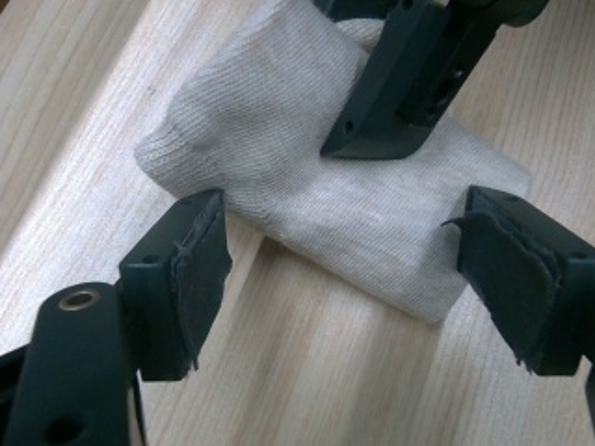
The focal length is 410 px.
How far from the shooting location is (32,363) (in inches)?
2.06

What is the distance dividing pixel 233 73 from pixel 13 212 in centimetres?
8.5

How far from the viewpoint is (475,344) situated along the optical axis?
0.360ft

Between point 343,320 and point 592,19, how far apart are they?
134 millimetres

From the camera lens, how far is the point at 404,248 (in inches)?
3.89

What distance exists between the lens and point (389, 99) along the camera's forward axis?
9.2cm

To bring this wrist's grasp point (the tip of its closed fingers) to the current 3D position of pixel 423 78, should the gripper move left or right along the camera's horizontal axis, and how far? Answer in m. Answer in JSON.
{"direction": "right", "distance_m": 0.019}

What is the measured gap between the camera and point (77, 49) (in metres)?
0.137

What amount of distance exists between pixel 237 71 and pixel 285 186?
0.096 ft

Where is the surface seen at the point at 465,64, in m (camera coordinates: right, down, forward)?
(0.038, -0.036, 0.089)

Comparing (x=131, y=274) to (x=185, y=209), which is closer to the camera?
(x=131, y=274)

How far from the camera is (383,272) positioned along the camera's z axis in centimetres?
10.4

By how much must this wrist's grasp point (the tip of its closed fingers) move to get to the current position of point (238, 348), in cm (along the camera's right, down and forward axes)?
(-2.6, 3.9, 0.5)

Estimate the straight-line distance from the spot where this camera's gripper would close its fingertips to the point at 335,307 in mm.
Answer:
29

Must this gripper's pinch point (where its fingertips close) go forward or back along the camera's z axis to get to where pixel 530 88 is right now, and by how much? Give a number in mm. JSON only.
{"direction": "forward", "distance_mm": 21}

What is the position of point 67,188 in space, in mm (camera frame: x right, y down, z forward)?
(-69, -10, 125)

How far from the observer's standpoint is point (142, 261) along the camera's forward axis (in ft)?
0.211

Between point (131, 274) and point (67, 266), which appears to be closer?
point (131, 274)

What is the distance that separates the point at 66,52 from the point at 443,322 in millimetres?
147

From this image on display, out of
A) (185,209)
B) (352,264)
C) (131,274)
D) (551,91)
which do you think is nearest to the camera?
(131,274)

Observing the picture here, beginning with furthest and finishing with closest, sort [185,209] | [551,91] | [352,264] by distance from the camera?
[551,91] > [352,264] > [185,209]

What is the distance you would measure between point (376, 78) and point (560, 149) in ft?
0.238

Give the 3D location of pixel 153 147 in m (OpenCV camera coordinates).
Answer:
(-0.032, -0.017, 0.093)

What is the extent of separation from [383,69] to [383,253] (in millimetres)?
44

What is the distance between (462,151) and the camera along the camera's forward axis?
10.1 centimetres

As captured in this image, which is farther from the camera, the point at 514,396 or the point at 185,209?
the point at 514,396

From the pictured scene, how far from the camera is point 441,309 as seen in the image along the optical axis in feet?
0.347
